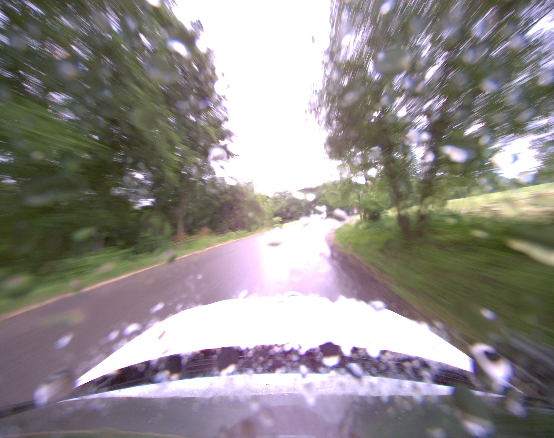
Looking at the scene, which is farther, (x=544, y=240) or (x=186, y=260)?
(x=186, y=260)

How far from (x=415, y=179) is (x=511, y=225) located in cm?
922

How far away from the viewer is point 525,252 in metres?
4.84

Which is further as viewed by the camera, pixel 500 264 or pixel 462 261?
pixel 462 261

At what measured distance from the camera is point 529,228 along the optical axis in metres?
5.34

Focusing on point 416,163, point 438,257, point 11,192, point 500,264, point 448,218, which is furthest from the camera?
point 416,163

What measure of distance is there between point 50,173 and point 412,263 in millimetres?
19479

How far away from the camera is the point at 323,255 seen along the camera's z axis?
846 cm

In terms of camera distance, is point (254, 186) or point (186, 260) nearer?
point (186, 260)

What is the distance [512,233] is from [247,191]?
79.6ft

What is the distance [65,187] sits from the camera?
11.4 m

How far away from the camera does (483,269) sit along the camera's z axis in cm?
439

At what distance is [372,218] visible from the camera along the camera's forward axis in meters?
14.7

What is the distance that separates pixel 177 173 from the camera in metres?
15.3

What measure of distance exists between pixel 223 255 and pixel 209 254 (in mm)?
794

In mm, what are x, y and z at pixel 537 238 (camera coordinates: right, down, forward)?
(6423, 504, 5194)

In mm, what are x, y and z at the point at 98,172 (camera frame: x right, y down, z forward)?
(-9181, -2274, 10447)

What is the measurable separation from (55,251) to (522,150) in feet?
75.0

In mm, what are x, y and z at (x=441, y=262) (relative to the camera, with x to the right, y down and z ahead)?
(4283, 1174, 5535)

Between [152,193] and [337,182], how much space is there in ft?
54.0

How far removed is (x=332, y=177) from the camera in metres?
19.9

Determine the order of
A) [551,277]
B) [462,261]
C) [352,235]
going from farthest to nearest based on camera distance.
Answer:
[352,235]
[462,261]
[551,277]

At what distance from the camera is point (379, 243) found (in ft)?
30.0
